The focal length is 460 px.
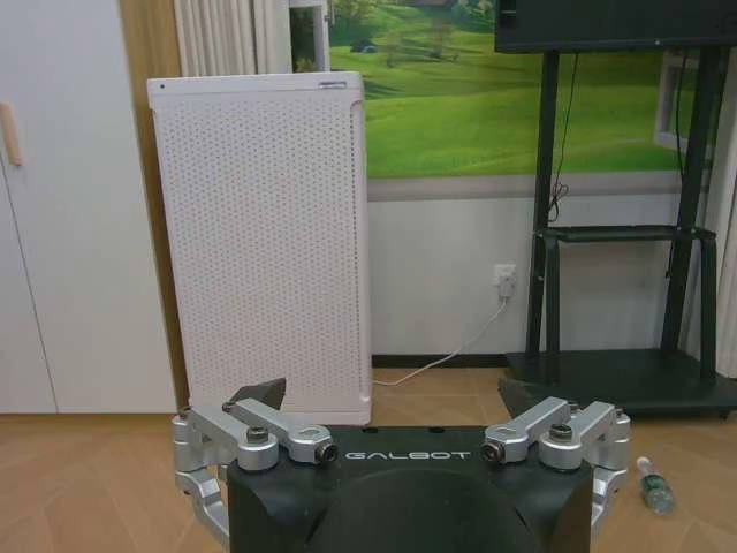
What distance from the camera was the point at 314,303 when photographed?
4.276 feet

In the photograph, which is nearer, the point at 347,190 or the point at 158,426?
the point at 347,190

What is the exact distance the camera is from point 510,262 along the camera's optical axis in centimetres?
177.9

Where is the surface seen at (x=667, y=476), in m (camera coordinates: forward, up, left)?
(1.226, -0.524, -0.812)

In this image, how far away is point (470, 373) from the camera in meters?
1.85

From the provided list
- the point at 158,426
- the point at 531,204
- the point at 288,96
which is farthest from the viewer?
the point at 531,204

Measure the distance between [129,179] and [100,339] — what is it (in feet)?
1.66

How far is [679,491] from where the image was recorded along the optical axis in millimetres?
1173

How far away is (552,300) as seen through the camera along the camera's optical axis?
1.50m

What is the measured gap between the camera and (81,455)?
1377 mm

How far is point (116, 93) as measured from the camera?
1.20m

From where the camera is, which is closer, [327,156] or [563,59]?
[327,156]

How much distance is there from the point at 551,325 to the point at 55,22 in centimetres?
167.1

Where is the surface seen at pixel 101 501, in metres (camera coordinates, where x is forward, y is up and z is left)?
(1.185, -0.572, 0.699)

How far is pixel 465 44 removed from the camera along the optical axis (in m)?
1.59

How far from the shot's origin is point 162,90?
3.837 feet

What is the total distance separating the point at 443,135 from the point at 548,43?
1.483 ft

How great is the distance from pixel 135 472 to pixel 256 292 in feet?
2.04

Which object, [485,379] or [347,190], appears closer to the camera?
[347,190]

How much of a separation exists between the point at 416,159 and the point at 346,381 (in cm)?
86.2

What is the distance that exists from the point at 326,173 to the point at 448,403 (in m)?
0.93

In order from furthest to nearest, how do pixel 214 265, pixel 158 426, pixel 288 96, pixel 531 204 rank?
pixel 531 204 > pixel 158 426 > pixel 214 265 > pixel 288 96

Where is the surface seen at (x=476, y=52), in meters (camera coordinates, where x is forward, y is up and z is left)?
(1.591, 0.814, -0.378)
